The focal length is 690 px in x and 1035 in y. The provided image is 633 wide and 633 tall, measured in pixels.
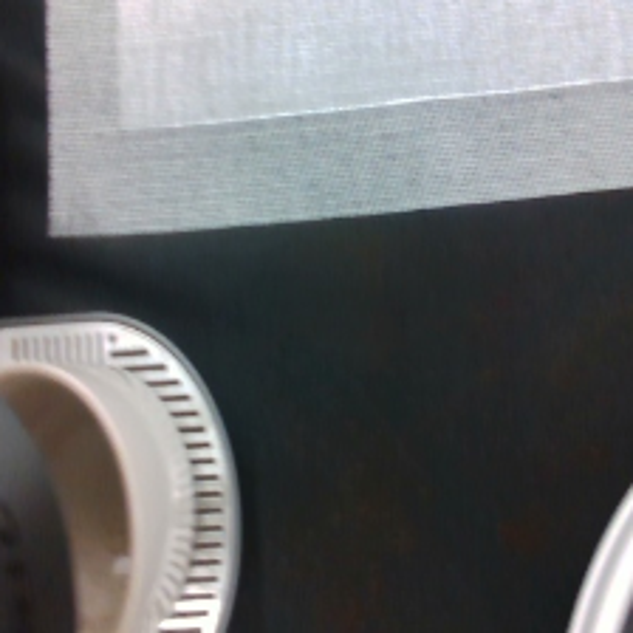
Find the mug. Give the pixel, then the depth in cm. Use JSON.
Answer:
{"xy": [69, 467], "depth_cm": 36.6}

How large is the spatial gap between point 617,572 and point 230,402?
213 millimetres

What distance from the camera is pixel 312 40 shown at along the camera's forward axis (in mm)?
405

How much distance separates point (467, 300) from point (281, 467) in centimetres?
12.2

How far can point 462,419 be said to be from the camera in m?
0.387

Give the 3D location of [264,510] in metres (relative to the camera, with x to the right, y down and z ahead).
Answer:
(-0.035, 0.072, 0.386)

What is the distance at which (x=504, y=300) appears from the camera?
0.391m

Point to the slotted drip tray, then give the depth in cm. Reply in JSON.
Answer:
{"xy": [190, 481], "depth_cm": 36.1}

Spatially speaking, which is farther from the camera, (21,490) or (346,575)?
(346,575)

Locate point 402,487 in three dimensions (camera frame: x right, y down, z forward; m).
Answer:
(0.042, 0.063, 0.385)

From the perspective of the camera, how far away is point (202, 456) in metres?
0.365

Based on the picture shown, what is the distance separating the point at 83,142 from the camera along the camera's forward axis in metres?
0.403

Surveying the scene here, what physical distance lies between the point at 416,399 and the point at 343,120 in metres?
0.115

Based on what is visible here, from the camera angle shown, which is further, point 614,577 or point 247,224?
point 247,224

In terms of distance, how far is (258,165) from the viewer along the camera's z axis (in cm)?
40.0

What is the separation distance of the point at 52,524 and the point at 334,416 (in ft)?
0.716

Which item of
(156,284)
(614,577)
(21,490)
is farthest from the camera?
(156,284)

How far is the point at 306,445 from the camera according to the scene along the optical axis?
388mm

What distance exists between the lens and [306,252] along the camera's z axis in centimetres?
39.6
